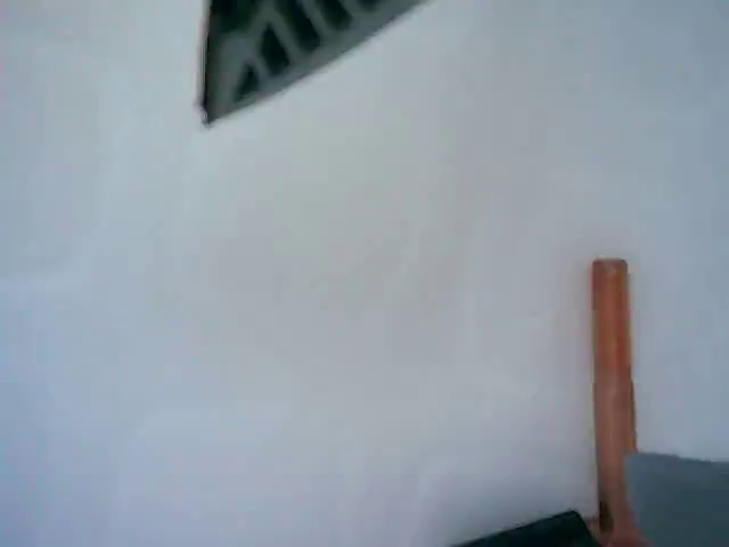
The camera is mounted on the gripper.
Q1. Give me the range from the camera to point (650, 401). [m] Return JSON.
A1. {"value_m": 0.244}

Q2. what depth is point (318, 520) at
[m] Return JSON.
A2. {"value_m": 0.233}

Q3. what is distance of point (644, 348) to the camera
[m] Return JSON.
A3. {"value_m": 0.249}

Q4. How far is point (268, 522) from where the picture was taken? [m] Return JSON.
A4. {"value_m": 0.233}

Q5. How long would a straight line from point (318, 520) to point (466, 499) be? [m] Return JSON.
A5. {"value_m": 0.068}

